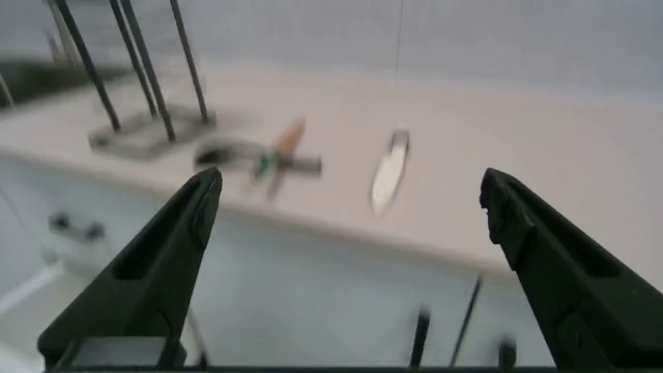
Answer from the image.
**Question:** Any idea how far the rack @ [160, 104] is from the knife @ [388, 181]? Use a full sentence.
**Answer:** The straight-line distance between the rack @ [160, 104] and the knife @ [388, 181] is 12.9 in.

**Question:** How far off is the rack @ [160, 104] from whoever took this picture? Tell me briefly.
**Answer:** The rack @ [160, 104] appears at a camera distance of 18.2 in.

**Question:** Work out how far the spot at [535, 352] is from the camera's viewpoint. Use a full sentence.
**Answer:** The range from the camera to the spot at [535, 352] is 14.1 in.

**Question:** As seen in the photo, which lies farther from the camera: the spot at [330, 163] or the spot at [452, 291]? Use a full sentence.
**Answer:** Of the spot at [330, 163] and the spot at [452, 291], the one farther from the camera is the spot at [330, 163].

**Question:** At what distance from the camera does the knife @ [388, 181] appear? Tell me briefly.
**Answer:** Measured from the camera, the knife @ [388, 181] is 15.5 in away.

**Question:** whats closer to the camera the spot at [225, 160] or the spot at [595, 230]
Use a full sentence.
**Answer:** Comparing how far the spot at [225, 160] and the spot at [595, 230] are from the camera, the nearer is the spot at [595, 230].

